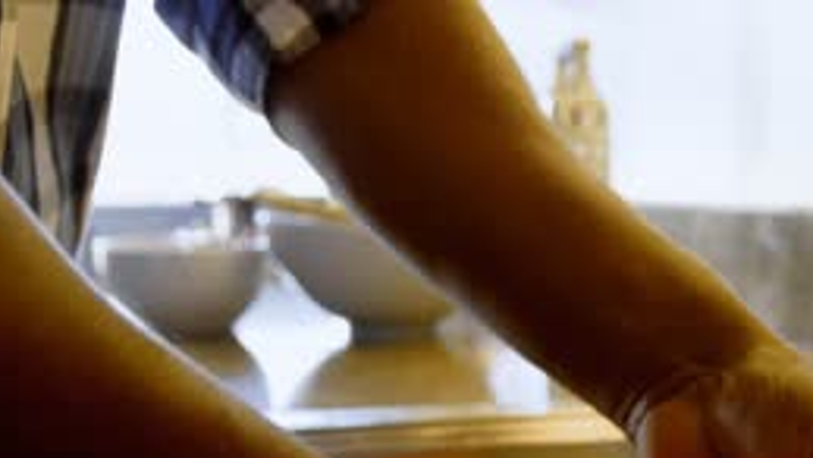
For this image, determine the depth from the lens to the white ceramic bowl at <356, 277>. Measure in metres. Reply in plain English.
In this image, the depth of the white ceramic bowl at <356, 277> is roughly 1.636 metres.
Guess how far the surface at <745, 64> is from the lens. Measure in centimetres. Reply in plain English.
From the lens, the surface at <745, 64> is about 174.3 centimetres away.
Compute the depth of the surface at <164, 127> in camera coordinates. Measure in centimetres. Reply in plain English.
The surface at <164, 127> lies at roughly 240.8 centimetres from the camera.
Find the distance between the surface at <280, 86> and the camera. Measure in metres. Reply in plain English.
The camera sees the surface at <280, 86> at a depth of 0.924 metres.
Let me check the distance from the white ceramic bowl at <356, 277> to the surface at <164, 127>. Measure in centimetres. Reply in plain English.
The direct distance between the white ceramic bowl at <356, 277> and the surface at <164, 127> works out to 89.0 centimetres.
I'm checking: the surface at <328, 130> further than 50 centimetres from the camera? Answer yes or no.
yes
